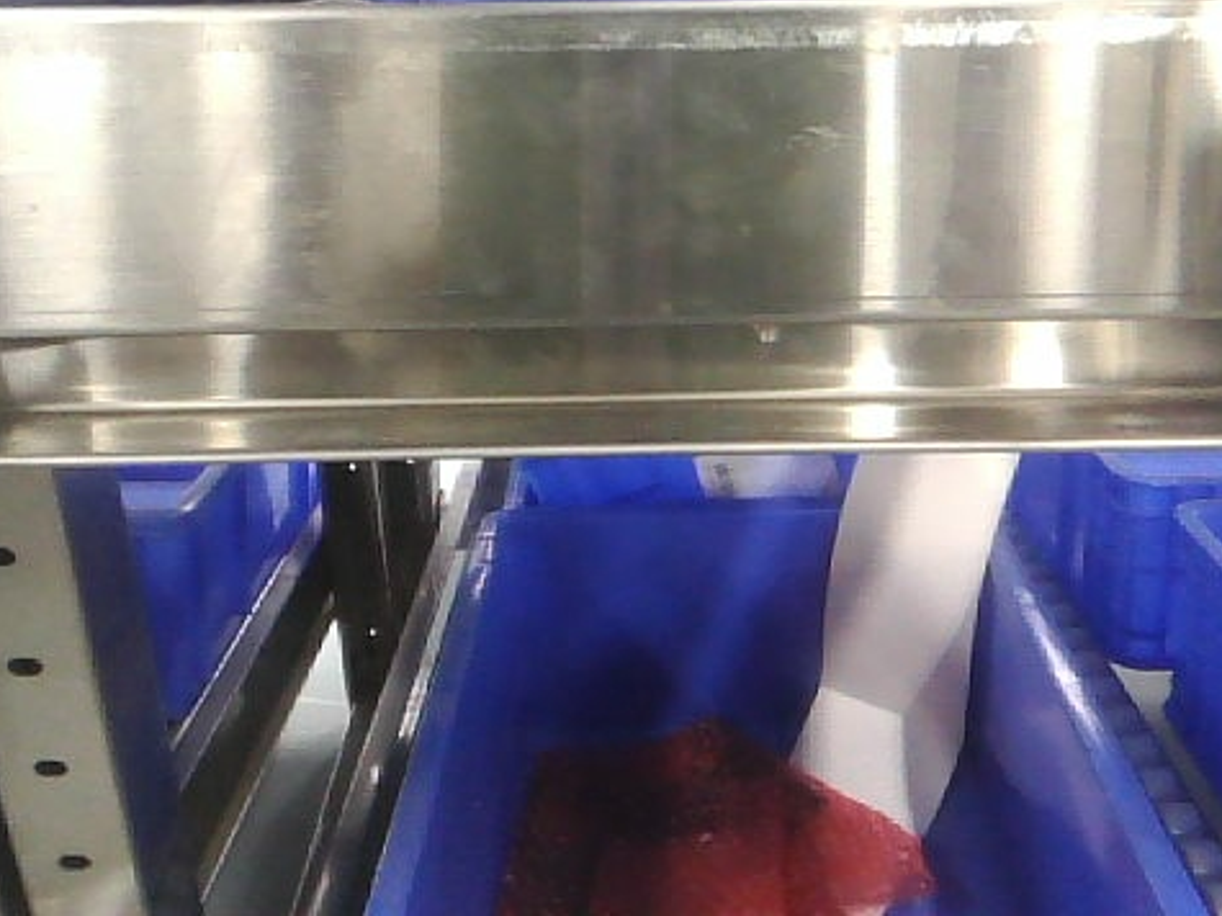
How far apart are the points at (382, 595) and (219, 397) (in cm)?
101.1
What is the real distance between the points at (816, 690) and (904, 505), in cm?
16.2
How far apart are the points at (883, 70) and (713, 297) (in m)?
0.06
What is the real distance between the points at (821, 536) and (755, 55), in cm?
65.8
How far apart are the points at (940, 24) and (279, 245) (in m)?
0.14
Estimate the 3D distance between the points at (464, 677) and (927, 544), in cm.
31.7
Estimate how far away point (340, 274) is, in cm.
27.0
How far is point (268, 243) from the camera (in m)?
0.27
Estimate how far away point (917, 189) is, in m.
0.27
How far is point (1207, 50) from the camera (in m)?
0.26
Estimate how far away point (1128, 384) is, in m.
0.31
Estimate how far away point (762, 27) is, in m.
0.26
